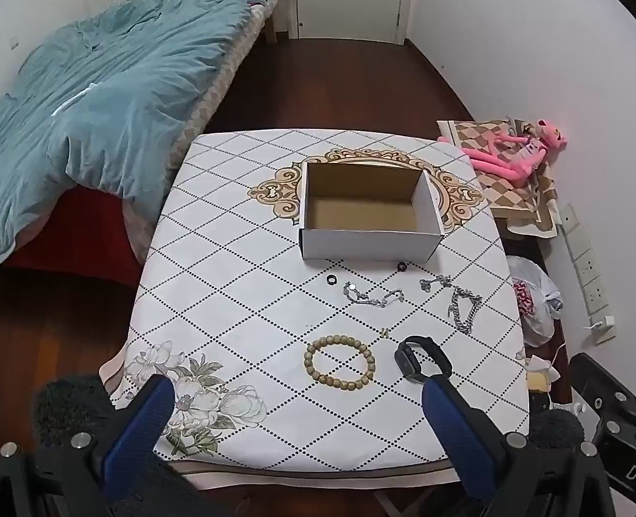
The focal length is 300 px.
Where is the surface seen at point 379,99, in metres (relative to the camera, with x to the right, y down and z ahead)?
(0.344, -0.863, 1.448)

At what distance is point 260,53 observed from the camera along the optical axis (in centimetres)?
180.2

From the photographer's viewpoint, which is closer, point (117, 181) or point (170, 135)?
point (117, 181)

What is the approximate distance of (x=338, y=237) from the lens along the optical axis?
1.195ft

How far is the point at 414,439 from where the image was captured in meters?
0.29

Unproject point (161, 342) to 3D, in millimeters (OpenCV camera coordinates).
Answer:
(-204, 107, 344)

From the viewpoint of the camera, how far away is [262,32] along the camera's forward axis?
1860 mm

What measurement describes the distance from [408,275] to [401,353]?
0.382ft

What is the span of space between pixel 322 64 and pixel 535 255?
1649 millimetres

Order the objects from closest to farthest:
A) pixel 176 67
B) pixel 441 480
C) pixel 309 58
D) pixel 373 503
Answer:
pixel 441 480, pixel 176 67, pixel 373 503, pixel 309 58

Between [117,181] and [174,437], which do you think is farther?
[117,181]

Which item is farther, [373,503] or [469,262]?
[373,503]

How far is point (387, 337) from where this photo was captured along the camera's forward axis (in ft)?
1.18

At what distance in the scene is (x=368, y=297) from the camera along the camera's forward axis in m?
0.39

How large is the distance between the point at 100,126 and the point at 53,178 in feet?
0.41

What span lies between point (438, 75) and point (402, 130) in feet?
2.44

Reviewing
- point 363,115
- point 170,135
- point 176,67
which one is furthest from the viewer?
point 363,115

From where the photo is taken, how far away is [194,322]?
36.1 centimetres

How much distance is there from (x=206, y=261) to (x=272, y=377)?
18.8cm

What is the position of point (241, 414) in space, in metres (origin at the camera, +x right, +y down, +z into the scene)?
(-0.087, 0.179, 0.306)

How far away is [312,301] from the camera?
14.99 inches

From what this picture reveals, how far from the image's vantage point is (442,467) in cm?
28.0

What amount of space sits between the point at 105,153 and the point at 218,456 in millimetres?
478
